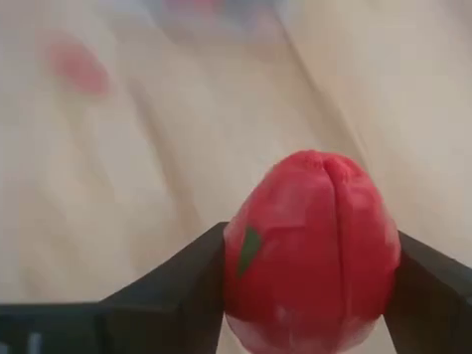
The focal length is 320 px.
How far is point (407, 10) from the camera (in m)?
0.234
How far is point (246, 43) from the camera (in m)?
0.250
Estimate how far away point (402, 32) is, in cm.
23.2
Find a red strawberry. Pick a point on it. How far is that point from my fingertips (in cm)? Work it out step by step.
Where the fingertips would meet: at (301, 231), depth ≈ 10.9 cm
Red strawberry: at (314, 250), depth ≈ 7.6 cm
Forward = object depth − fingertip depth = 7.6 − 10.9 = -3.3 cm
Right of the fingertips ≈ 0.0 cm
Down from the fingertips ≈ -0.1 cm
Distance = √(forward² + right² + down²) = √((-3.3)² + 0.0² + (-0.1)²) = 3.3 cm
